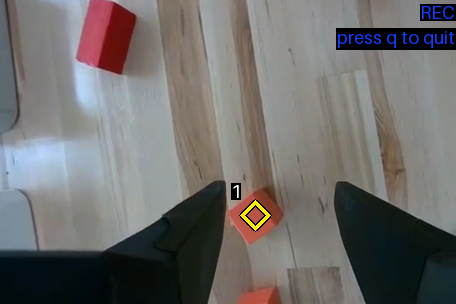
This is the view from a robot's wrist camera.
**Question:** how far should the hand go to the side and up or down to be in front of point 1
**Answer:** 1.3 cm left, then 6.9 cm down

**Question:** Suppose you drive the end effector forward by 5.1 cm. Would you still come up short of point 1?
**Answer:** Yes

